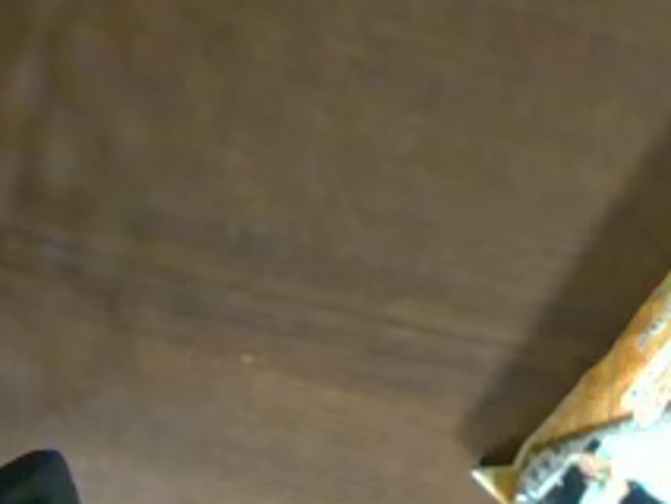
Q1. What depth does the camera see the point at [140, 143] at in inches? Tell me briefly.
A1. 15.3 inches.

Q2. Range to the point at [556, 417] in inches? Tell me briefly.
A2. Approximately 14.2 inches.

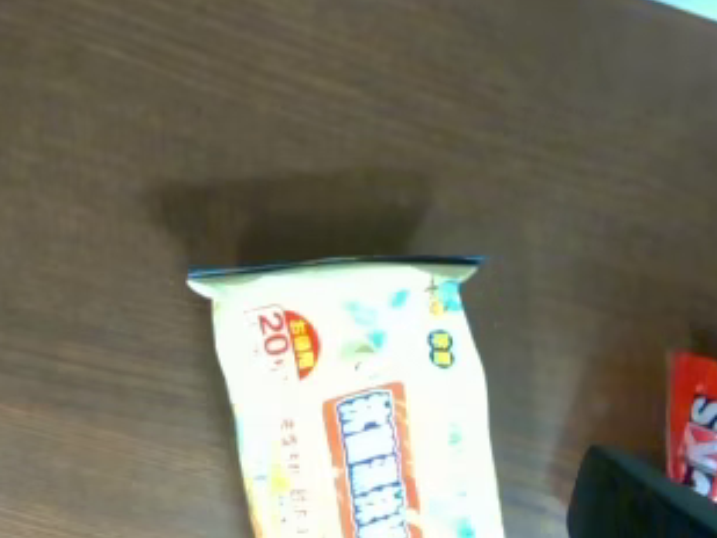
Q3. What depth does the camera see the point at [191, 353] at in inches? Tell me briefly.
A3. 14.6 inches.

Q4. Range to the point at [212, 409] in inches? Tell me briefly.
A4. Approximately 14.8 inches.

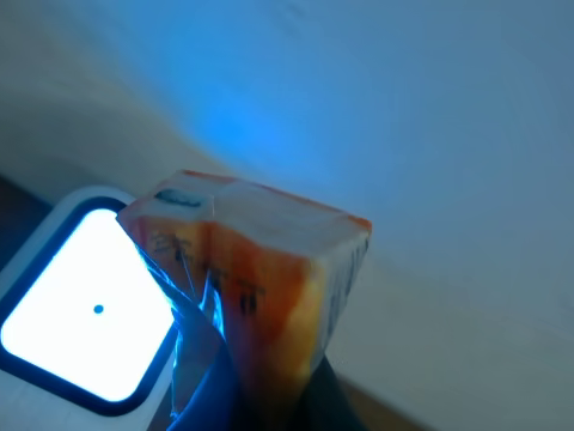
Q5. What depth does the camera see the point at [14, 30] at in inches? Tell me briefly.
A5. 7.9 inches.

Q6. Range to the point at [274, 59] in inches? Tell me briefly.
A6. Approximately 7.5 inches.

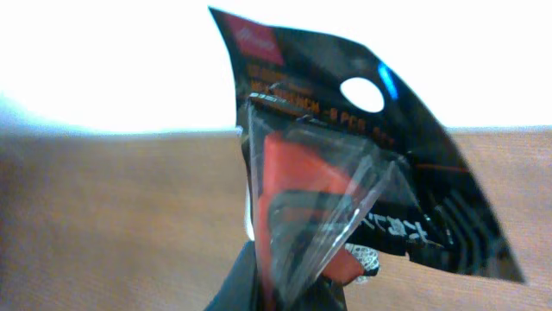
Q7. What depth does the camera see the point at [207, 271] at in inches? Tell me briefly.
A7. 11.7 inches.

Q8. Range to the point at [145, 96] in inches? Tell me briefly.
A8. Approximately 13.9 inches.

